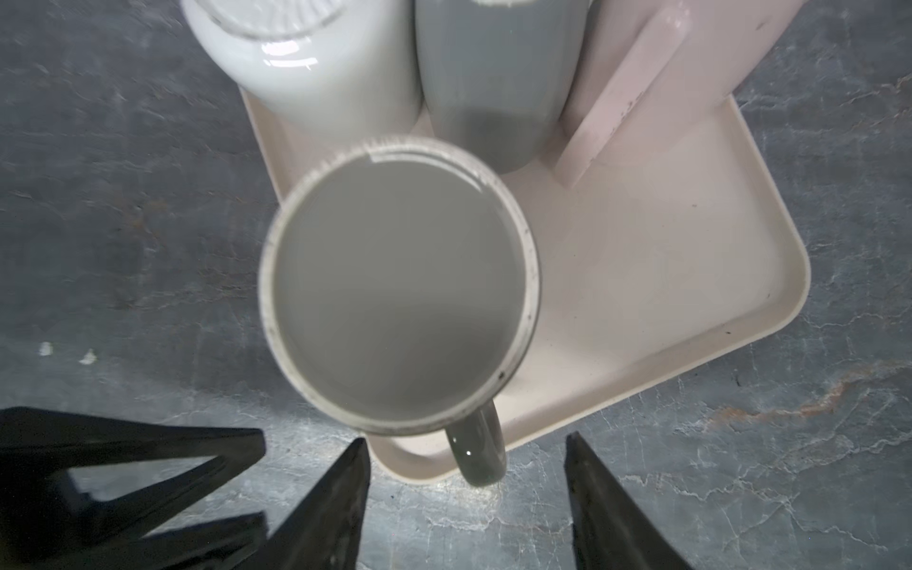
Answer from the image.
**Question:** The beige tray located at x=676, y=268 would linger in the frame longest under a pan in which direction, right or left?
[A] right
[B] left
**Answer:** [A] right

**Question:** To blur out the part of the beige tray located at x=676, y=268 for privacy, which half of the image can stay sharp, right or left?
[A] left
[B] right
**Answer:** [A] left

